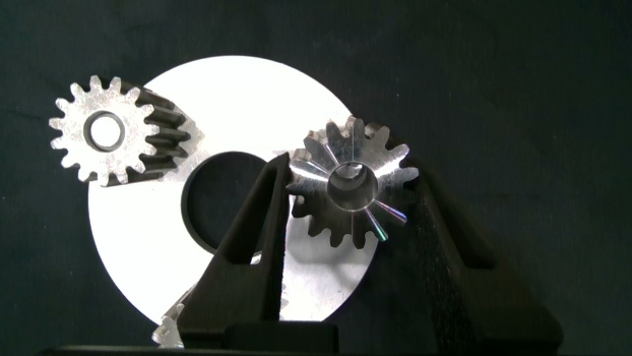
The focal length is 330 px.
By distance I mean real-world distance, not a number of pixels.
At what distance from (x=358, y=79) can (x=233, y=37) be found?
63 mm

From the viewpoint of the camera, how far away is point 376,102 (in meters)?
0.158

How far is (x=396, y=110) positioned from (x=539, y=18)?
82 mm

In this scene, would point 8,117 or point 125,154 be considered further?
point 8,117

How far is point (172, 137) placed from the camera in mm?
140

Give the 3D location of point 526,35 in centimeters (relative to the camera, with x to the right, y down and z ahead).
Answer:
(10.2, -6.9, 15.7)

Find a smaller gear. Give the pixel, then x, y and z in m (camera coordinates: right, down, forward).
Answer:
(106,131), at (-0.080, -0.018, 0.125)

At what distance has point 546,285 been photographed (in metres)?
0.166

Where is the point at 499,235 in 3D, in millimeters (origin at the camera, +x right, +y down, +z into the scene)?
(92, 29, 164)

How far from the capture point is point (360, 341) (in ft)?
0.542

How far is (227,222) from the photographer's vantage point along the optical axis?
160mm

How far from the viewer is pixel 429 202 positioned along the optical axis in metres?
0.095

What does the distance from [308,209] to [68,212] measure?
12.8 cm

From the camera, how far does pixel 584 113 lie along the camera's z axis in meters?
0.160

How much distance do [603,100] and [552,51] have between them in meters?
0.035

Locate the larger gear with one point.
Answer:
(349, 184)

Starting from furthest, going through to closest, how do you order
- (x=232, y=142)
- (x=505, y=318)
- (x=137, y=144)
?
1. (x=232, y=142)
2. (x=137, y=144)
3. (x=505, y=318)

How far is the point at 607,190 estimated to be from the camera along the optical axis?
163mm

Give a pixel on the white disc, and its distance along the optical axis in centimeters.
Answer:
(146, 238), 15.5 centimeters

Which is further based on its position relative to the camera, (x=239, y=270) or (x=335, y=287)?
(x=335, y=287)
